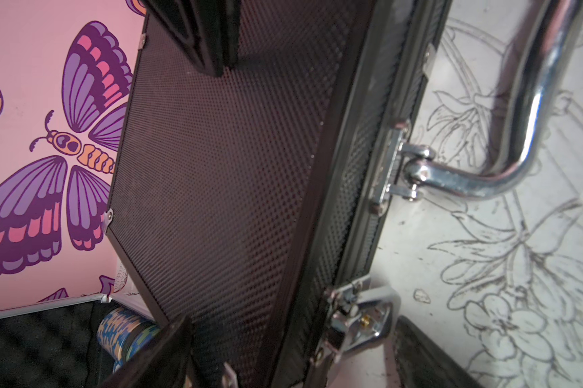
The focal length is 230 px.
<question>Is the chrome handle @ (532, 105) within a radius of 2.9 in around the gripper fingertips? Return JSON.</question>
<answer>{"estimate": false}</answer>
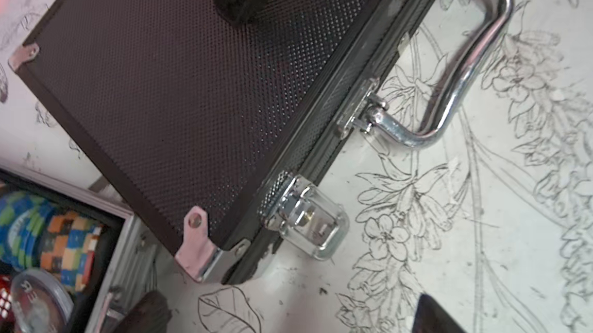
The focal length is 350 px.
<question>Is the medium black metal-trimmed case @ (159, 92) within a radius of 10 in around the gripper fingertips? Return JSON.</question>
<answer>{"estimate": true}</answer>
